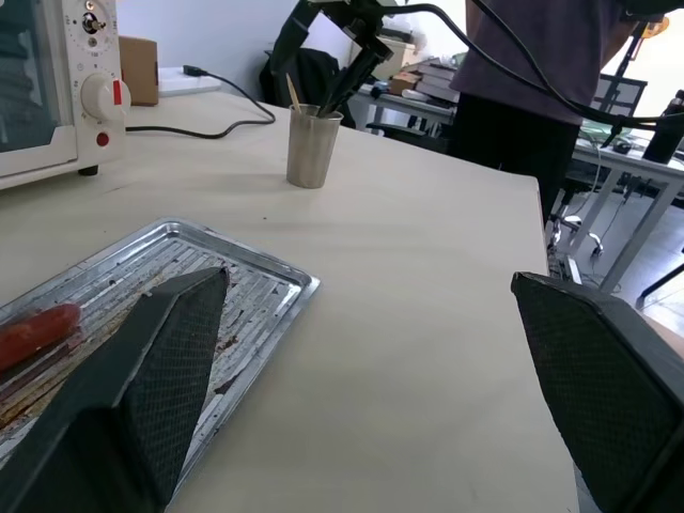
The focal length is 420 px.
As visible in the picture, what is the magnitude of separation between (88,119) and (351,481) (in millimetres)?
374

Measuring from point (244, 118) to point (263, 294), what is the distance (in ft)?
1.775

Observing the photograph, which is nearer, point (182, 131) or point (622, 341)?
point (622, 341)

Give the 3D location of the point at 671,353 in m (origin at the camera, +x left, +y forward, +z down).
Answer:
(-0.052, 0.064, 0.015)

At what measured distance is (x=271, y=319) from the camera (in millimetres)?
276

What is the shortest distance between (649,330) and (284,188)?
1.446ft

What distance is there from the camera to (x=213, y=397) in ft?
0.703

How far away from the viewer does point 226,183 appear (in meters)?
0.470

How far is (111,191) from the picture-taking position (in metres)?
0.405

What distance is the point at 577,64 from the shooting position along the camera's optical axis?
997mm

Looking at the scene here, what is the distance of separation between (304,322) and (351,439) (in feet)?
0.302

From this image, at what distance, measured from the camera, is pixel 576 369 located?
3.02 inches

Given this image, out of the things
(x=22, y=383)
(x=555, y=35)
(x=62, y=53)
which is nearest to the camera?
(x=22, y=383)

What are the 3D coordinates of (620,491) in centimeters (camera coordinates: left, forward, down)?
(-4.5, 6.5, 3.7)

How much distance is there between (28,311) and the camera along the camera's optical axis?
239 mm

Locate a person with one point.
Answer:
(524,95)

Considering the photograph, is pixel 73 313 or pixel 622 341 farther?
pixel 73 313

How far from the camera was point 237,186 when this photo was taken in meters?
0.467
